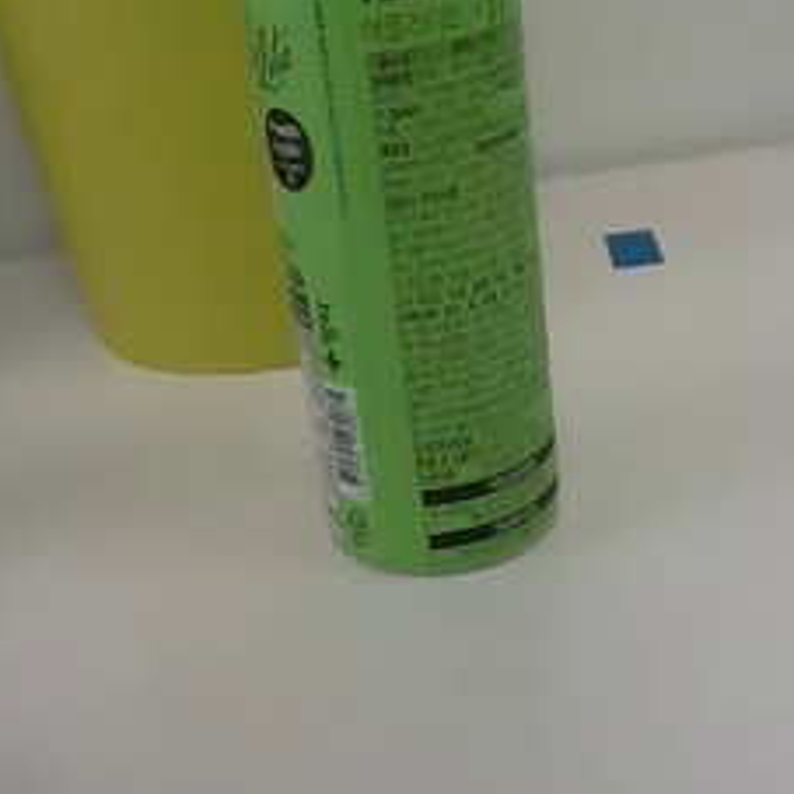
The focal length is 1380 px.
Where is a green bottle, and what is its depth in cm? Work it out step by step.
Pixel: (383, 8)
Edges: (268, 148), (527, 111)
Size in pixels = sqrt((527 - 268)^2 + (148 - 111)^2) = 262 px
Real size ≈ 6.0 cm
Depth = focal length * real size / size in pixels = 1380 * 6.0 / 262 = 31.6 cm
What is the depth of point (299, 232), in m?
0.33
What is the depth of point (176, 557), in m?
0.40
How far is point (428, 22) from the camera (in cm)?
29.1
